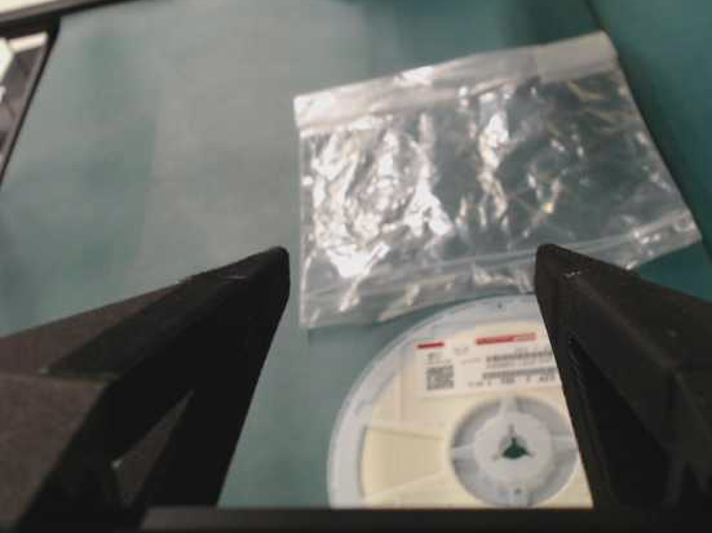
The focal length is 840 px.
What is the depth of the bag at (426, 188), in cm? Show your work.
Physical size ≈ 21.4 cm
Edge pixels: (301, 217), (651, 139)
Size in the image = √((651 − 301)² + (217 − 139)²) = 359 px
Depth = focal length × physical size / size in the image = 840 × 21.4 / 359 = 50.1 cm
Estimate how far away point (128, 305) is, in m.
0.116
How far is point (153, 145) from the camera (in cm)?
59.1
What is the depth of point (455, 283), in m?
0.454
